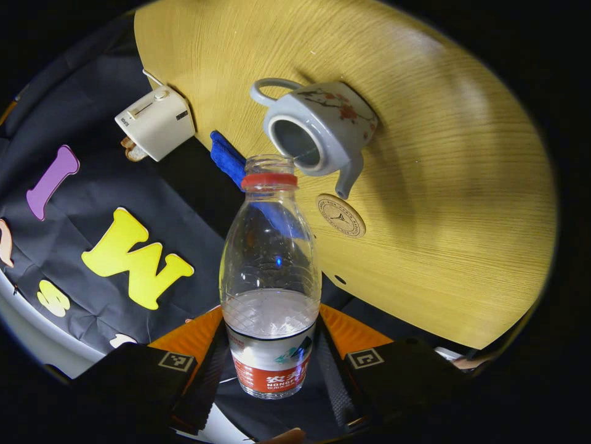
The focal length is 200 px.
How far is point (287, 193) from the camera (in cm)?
10.1
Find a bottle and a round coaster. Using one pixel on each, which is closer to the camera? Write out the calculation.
Bottle: at (269, 273), depth ≈ 9.1 cm
Round coaster: at (338, 211), depth ≈ 32.6 cm
Depths: 9.1 < 32.6
Closer to the camera: bottle
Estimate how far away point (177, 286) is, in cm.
58.8
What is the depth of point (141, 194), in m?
0.49
